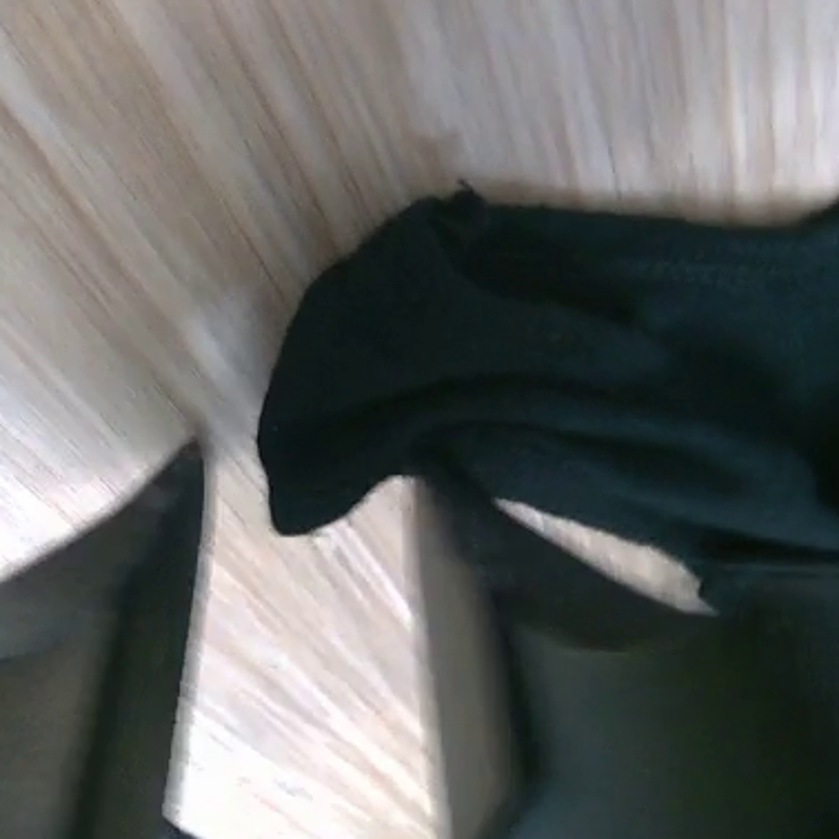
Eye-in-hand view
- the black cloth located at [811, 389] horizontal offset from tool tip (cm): 9.0 right
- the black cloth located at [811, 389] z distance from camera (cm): 15.6
